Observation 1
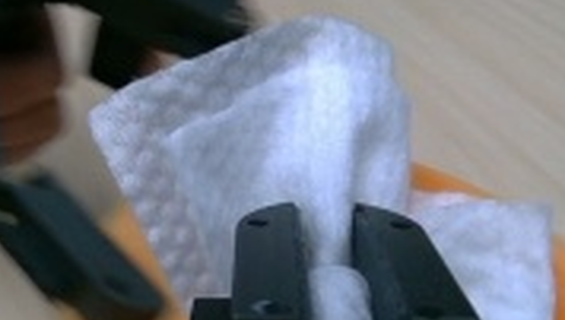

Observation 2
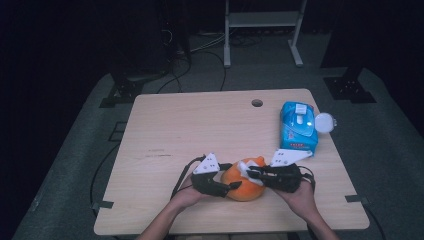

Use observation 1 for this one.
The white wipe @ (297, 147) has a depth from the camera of one hundred seventeen millimetres.
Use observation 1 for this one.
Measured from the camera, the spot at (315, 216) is one hundred four millimetres away.
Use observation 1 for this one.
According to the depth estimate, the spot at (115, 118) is one hundred thirty millimetres from the camera.
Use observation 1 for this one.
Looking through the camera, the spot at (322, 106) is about one hundred twenty-three millimetres away.
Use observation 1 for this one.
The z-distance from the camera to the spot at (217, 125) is one hundred twenty-nine millimetres.
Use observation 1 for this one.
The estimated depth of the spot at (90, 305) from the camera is one hundred twenty-seven millimetres.
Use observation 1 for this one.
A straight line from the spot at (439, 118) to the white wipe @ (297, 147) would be two hundred eleven millimetres long.
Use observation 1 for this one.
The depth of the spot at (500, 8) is three hundred eighty-one millimetres.
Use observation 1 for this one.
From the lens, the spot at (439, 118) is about three hundred sixteen millimetres away.
